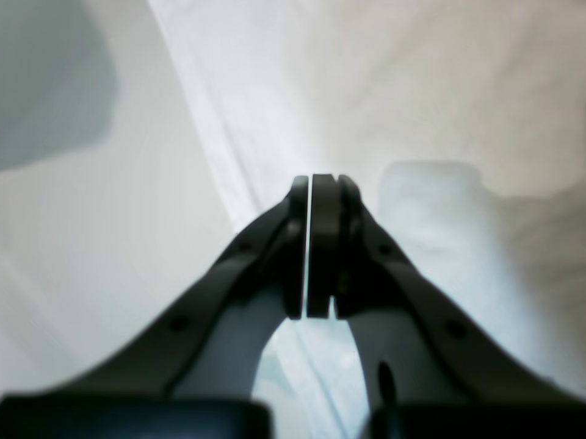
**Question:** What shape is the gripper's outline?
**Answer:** Roughly triangular, narrowing towards the top

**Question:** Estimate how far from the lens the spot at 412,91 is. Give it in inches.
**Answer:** 6.0 inches.

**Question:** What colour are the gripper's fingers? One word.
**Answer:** Black

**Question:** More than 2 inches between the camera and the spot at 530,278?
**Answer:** Yep.

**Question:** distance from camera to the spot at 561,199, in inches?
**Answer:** 5.4 inches.

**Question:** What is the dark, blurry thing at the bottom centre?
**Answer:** It's the gripper the camera is mounted with.

